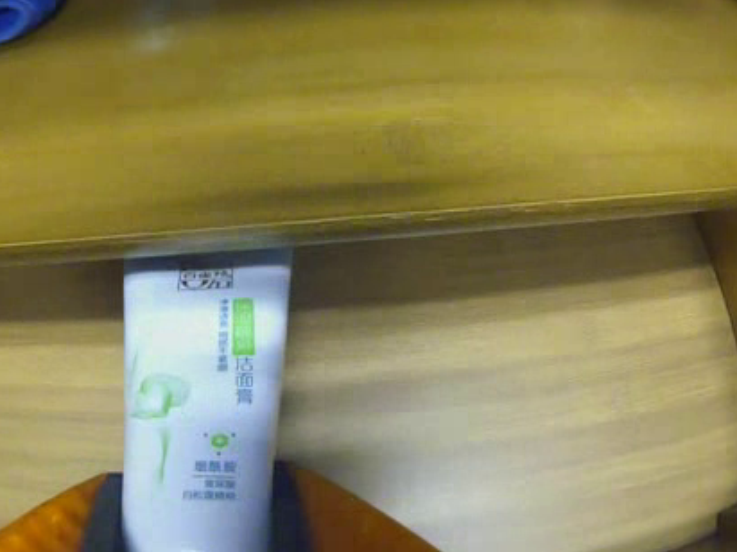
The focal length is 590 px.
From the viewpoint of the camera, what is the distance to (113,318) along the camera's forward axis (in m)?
0.263

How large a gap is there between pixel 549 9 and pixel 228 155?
0.150 m

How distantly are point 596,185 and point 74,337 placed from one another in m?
0.238

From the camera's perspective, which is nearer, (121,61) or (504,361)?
(121,61)

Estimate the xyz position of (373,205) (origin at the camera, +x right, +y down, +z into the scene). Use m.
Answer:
(0.002, -0.022, 0.159)

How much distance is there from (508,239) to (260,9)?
168 mm

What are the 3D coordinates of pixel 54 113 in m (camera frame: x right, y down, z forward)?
(-0.104, -0.064, 0.171)

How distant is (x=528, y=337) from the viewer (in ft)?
0.873

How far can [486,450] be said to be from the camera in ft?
0.801

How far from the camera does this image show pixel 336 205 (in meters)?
0.158

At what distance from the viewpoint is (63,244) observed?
0.487 feet

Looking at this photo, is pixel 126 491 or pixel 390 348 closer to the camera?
pixel 126 491

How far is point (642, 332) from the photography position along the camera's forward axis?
10.64 inches

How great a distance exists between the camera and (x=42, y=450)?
0.231 meters

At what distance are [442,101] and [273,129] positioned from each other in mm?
55

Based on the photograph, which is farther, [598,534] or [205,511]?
[598,534]

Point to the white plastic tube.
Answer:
[203,388]

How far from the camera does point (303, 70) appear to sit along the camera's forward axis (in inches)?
7.15
